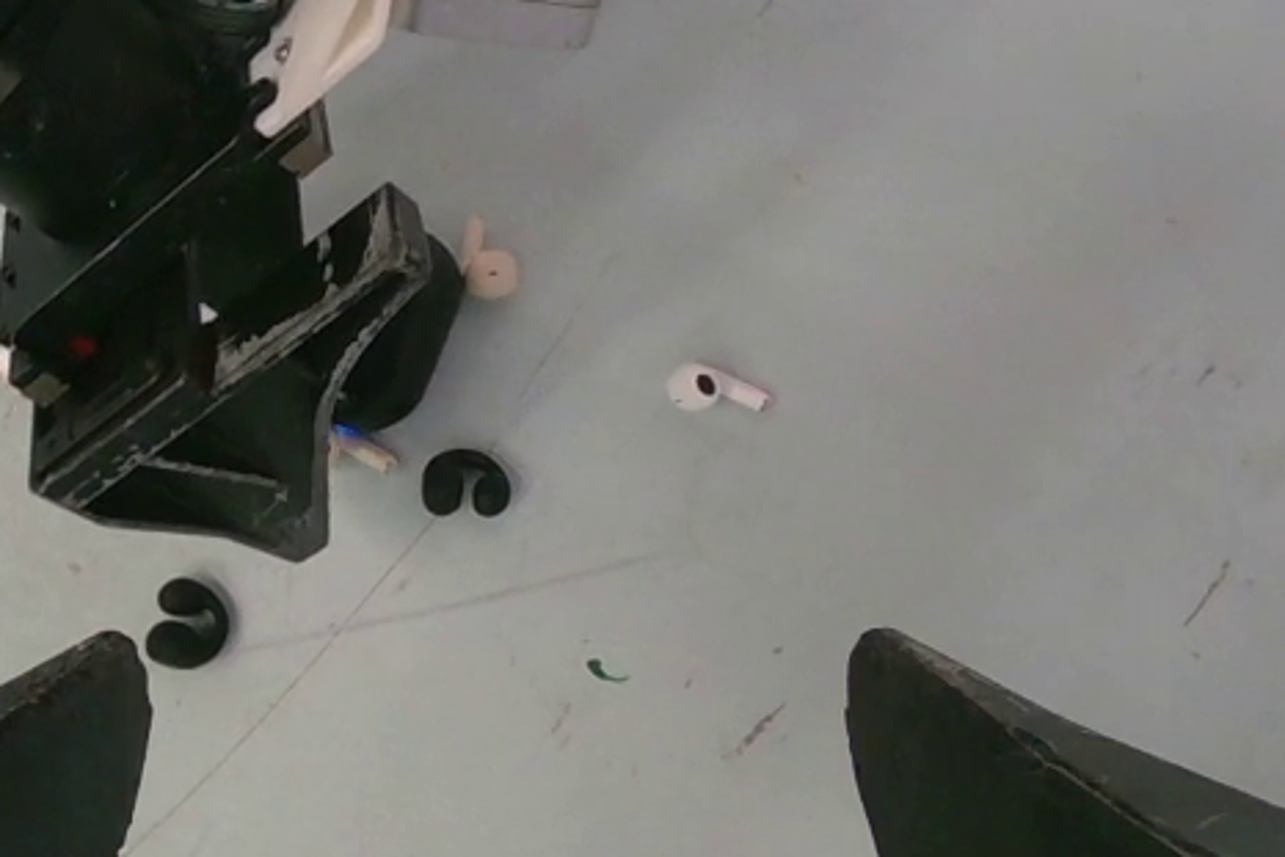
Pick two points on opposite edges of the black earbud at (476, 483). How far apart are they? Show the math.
Real size ≈ 2.6 cm
Opposite edges: (423, 483), (511, 483)
Size in the image = 511 - 423 = 88 px
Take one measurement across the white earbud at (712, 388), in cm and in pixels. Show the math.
Real size ≈ 2.8 cm
Opposite edges: (668, 388), (756, 388)
Size in the image = 756 - 668 = 88 px
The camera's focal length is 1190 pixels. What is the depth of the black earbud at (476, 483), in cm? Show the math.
Depth = focal length × real size / size in the image = 1190 × 2.6 / 88 = 35.2 cm
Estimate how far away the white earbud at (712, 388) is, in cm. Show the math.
Depth = focal length × real size / size in the image = 1190 × 2.8 / 88 = 37.9 cm
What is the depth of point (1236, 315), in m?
0.373
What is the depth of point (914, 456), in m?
0.363
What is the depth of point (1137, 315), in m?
0.374
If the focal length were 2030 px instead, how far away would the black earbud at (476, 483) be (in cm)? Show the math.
Depth = focal length × real size / size in the image = 2030 × 2.6 / 88 = 60.0 cm
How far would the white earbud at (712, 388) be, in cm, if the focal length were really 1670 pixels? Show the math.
Depth = focal length × real size / size in the image = 1670 × 2.8 / 88 = 53.1 cm
